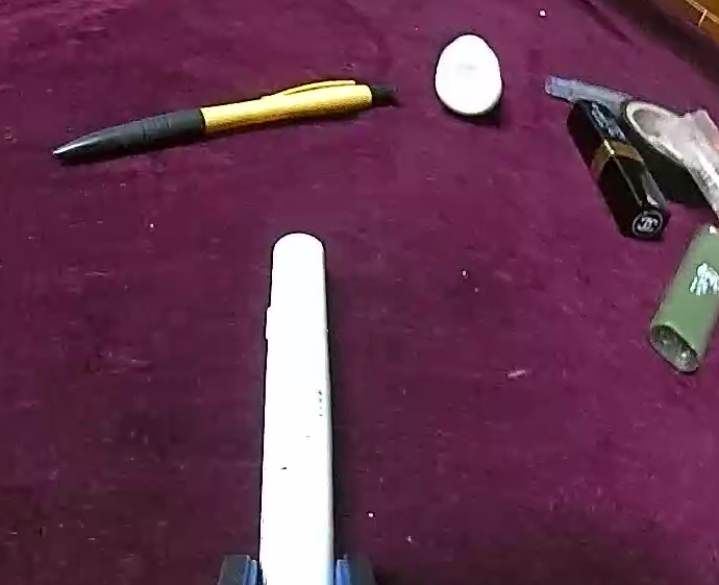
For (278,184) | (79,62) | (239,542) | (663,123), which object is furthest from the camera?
(663,123)

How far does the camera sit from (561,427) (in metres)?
0.16

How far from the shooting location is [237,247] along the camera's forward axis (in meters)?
0.18

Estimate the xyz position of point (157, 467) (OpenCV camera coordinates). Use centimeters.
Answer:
(-4.3, 3.7, 12.9)

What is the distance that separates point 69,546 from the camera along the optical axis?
0.368 feet

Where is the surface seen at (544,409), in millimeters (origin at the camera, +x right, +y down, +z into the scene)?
(49, 29, 161)

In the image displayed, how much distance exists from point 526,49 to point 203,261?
23.5 cm

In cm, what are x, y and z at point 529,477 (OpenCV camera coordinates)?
(4.2, 4.3, 14.6)

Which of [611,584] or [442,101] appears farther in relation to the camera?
[442,101]

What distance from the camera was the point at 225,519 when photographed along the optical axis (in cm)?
12.4

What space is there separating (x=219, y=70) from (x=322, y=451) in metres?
0.18

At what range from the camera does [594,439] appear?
158 mm

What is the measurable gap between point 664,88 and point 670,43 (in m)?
0.08

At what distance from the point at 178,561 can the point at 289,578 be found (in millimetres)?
24

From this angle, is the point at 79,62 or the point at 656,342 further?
the point at 79,62

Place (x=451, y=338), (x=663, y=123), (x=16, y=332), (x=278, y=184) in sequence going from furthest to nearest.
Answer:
(x=663, y=123)
(x=278, y=184)
(x=451, y=338)
(x=16, y=332)

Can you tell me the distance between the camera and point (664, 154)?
0.24 metres

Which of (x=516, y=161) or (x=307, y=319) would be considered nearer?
(x=307, y=319)

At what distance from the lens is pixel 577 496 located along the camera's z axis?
145mm

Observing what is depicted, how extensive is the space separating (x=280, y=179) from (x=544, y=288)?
0.290 ft

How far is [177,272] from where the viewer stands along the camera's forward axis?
0.550 ft

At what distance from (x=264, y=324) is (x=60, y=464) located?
6.2 centimetres

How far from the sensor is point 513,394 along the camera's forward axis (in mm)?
162
